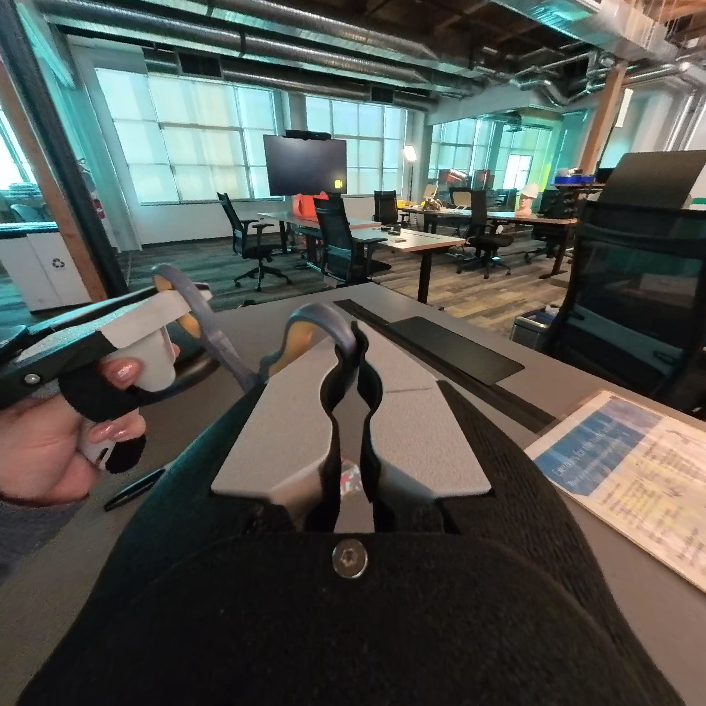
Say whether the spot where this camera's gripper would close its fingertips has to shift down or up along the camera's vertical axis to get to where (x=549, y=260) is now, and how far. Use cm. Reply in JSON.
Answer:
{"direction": "up", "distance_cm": 144.5}

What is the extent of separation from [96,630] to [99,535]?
0.29 m

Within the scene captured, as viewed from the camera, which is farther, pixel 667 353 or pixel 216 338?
pixel 667 353

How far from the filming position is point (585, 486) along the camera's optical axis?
28.9 cm

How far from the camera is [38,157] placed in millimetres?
1931

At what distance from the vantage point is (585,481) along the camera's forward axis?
292 millimetres

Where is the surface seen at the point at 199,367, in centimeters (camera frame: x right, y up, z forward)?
(-23.5, -2.2, 45.2)

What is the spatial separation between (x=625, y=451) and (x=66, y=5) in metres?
5.83

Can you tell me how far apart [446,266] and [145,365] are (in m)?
4.70

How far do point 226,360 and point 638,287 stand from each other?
1.23 m

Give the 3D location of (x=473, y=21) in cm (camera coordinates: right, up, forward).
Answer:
(171.3, 469.6, 420.1)

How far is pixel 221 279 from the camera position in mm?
3933

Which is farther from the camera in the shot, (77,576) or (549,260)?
(549,260)

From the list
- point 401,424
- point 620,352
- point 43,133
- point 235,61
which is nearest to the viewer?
point 401,424

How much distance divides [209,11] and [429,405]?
17.659 ft

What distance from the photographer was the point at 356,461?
0.32m

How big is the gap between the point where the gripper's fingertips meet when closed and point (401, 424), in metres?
0.08

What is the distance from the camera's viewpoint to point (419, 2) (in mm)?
3799

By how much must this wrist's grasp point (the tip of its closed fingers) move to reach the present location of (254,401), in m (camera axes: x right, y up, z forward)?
(-0.029, -0.028, -0.065)

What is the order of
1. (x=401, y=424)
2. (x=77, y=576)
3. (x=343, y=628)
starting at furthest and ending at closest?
(x=77, y=576) > (x=401, y=424) > (x=343, y=628)

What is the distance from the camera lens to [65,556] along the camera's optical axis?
238mm

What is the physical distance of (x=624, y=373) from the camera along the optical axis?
1.04 meters

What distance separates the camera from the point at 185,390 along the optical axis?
0.43 m

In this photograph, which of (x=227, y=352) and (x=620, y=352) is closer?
(x=227, y=352)

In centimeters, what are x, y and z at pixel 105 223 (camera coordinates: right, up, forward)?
(-410.7, 215.9, 491.9)

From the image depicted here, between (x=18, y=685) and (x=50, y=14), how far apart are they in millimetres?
5789

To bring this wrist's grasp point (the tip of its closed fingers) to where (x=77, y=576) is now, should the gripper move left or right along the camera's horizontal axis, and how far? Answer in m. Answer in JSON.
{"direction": "left", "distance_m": 0.210}
